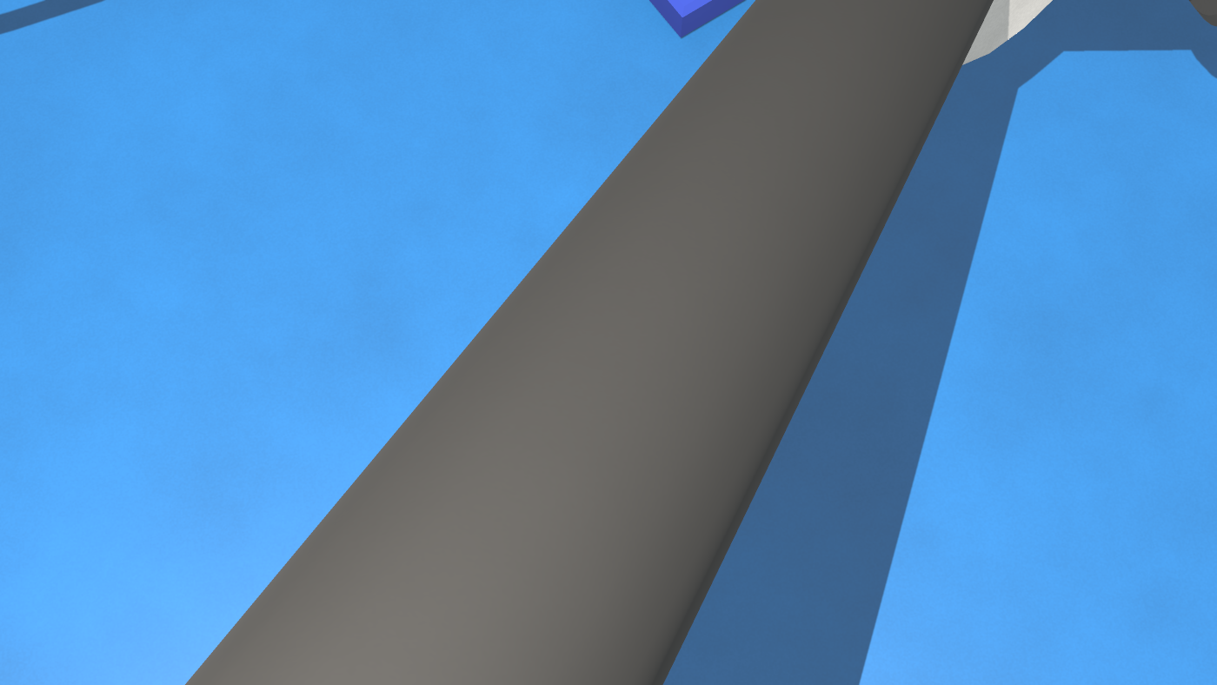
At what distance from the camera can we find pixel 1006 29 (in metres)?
0.467

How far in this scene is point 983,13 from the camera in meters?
0.394

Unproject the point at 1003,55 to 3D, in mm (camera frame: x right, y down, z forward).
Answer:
(122, -89, 564)

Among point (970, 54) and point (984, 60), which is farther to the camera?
point (984, 60)

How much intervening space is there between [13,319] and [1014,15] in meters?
0.291

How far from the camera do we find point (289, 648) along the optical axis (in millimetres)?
170

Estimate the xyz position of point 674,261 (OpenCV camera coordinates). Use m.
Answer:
(0.009, -0.011, 0.240)

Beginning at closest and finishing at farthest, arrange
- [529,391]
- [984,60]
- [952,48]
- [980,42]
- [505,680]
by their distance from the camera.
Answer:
[505,680]
[529,391]
[952,48]
[980,42]
[984,60]

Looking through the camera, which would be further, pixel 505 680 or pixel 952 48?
pixel 952 48

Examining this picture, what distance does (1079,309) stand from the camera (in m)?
0.530

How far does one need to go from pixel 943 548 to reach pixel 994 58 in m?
0.160

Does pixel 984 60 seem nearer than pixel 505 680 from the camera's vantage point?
No

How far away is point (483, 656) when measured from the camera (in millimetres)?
173

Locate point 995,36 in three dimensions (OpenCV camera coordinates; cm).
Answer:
(9.9, -7.8, 46.7)

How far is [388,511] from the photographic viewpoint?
0.190 metres

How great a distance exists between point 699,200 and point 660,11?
321 mm

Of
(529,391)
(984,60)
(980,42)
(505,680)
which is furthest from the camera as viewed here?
(984,60)

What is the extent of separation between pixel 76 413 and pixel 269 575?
75mm

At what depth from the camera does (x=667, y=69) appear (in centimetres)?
56.1

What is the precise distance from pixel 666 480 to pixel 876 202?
102mm

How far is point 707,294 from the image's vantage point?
0.236 meters

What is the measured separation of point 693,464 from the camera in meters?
0.214

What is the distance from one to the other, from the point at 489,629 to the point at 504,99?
39.4 centimetres
